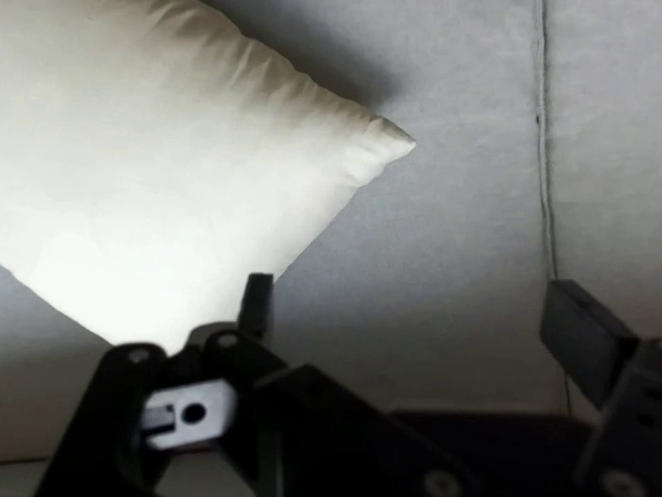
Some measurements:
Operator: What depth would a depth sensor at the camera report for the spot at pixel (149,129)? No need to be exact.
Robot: 0.30 m.
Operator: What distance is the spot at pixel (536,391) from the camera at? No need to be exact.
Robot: 0.49 m.
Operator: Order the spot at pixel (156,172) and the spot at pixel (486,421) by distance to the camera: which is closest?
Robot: The spot at pixel (486,421).
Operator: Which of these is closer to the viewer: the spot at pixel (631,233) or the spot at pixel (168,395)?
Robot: The spot at pixel (168,395).
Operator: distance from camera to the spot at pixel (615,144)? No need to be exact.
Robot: 0.44 m.
